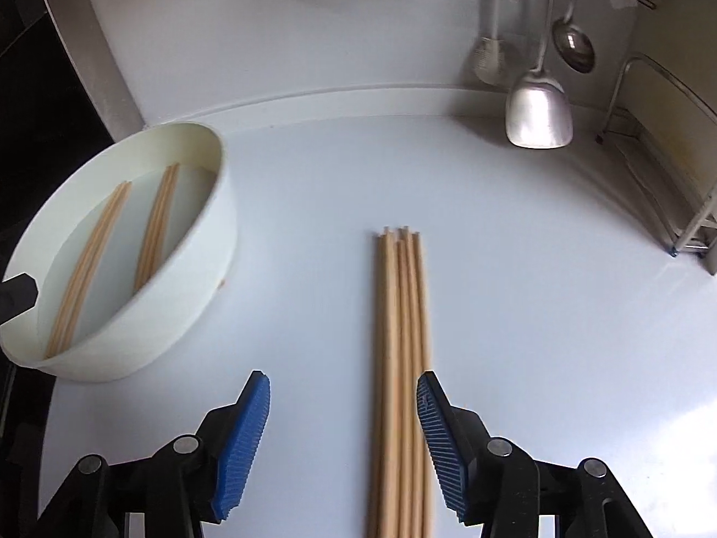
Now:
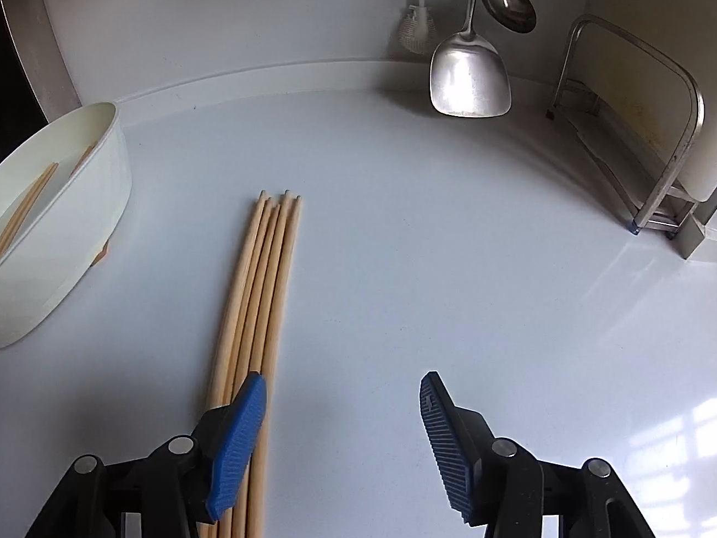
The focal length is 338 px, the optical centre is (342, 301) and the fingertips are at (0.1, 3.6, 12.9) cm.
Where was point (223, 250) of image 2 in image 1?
[360, 285]
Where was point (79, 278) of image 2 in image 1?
[201, 312]
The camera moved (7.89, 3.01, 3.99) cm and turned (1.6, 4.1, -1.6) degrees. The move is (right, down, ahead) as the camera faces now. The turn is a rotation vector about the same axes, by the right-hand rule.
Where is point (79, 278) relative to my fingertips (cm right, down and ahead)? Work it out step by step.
Match in image 1: (201, 312)
Lens distortion: too large to triangulate
Estimated depth ≈ 20.7 cm
Right of the camera ≈ -20.8 cm
Down from the camera ≈ -1.8 cm
Offset = (right, down, depth) − fingertips = (-20.8, -1.8, 20.7) − (0.1, 3.6, 12.9) = (-20.9, -5.4, 7.8) cm
Between the fingers? no
